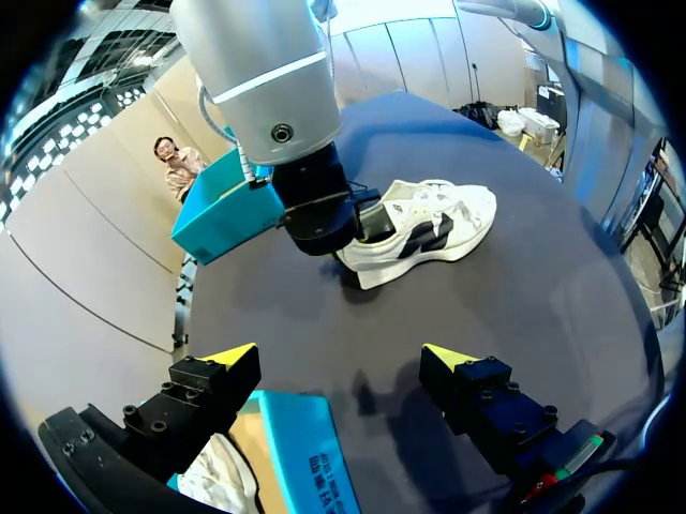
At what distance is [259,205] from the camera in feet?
1.60

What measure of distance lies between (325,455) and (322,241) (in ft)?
0.82

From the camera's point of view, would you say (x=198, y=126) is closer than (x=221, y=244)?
No

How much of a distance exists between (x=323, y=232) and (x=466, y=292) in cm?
23.8

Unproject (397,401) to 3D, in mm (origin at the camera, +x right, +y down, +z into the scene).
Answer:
(74, 184, 253)

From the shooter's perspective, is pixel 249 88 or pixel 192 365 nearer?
pixel 192 365

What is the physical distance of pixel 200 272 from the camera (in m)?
0.56

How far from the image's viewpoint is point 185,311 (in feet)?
5.62

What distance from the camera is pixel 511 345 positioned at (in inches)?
9.11

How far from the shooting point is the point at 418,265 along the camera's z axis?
0.35m

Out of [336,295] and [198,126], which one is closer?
[336,295]

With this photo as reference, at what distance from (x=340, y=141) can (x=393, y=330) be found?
24.97 inches

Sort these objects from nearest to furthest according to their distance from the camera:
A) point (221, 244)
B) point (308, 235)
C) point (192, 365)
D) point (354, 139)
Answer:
point (192, 365)
point (308, 235)
point (221, 244)
point (354, 139)

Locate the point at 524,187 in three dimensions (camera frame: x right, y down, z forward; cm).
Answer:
(39.5, -16.0, 34.9)

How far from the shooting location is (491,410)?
0.147ft

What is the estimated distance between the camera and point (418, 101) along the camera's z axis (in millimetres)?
729

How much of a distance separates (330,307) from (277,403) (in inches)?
7.82

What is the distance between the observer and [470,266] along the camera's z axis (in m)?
0.32

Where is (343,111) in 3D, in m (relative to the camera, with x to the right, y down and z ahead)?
(0.011, -0.692, 0.878)

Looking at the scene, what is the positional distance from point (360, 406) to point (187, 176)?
2099 millimetres

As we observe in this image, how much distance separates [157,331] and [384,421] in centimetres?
189.6

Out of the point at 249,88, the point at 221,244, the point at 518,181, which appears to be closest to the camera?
the point at 249,88

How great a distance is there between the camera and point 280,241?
503 millimetres
